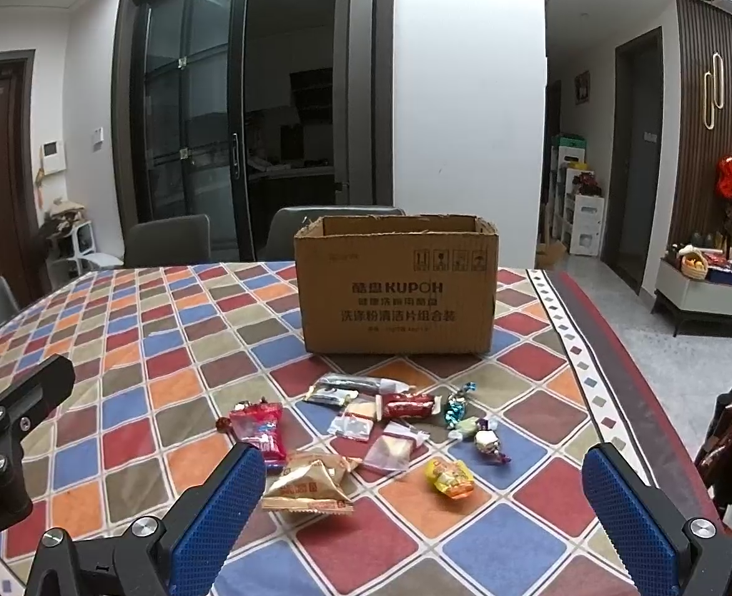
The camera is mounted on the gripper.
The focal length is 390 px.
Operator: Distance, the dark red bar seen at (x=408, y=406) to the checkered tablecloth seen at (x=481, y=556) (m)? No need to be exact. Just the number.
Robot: 0.17
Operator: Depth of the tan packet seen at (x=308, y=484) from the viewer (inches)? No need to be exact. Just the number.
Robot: 10
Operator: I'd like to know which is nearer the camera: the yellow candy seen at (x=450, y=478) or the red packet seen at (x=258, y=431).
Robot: yellow candy
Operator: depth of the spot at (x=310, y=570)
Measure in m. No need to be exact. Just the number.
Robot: 0.22
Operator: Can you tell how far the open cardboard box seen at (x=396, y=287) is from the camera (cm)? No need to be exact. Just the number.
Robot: 43
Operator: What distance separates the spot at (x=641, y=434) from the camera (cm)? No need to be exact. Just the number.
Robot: 29
